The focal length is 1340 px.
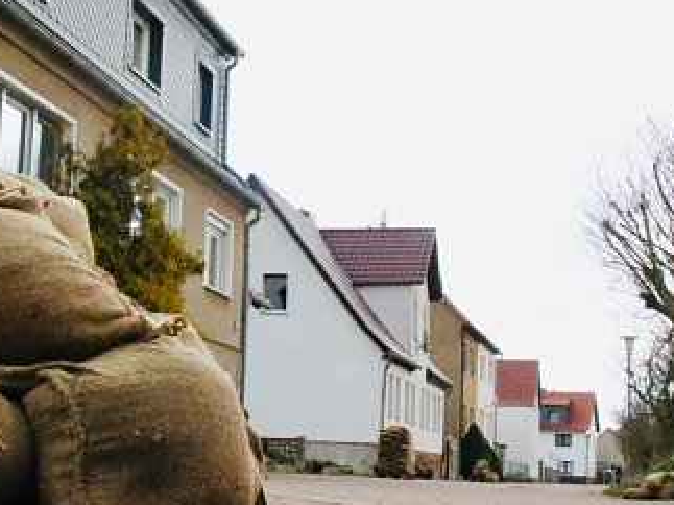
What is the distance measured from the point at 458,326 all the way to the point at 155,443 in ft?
137

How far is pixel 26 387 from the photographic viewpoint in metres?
3.36

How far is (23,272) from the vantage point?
11.1ft

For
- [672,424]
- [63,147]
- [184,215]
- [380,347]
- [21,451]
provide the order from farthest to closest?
1. [380,347]
2. [672,424]
3. [184,215]
4. [63,147]
5. [21,451]

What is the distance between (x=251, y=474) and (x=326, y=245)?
28.8m

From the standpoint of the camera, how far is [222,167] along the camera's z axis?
17.0 metres

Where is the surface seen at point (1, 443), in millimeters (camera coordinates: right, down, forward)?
(-816, 465, 3205)

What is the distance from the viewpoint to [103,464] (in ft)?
10.7

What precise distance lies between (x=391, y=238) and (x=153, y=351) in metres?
30.1

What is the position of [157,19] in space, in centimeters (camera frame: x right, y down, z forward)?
(-201, -260, 1488)

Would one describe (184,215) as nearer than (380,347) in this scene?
Yes

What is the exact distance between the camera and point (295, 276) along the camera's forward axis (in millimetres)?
26848

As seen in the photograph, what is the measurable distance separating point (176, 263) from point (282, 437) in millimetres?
15000

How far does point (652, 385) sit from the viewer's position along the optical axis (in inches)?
1016

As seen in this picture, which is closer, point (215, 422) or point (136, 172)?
point (215, 422)

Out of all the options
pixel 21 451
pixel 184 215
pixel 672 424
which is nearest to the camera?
pixel 21 451

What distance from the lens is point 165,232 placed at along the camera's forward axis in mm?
12154

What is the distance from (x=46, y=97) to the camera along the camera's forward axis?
11.9 meters

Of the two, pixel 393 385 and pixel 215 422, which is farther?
pixel 393 385

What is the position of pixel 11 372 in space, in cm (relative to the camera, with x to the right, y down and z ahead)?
(-83, 31, 336)

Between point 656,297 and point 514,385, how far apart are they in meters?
49.8

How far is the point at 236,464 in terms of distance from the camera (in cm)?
353

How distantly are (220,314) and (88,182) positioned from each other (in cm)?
581
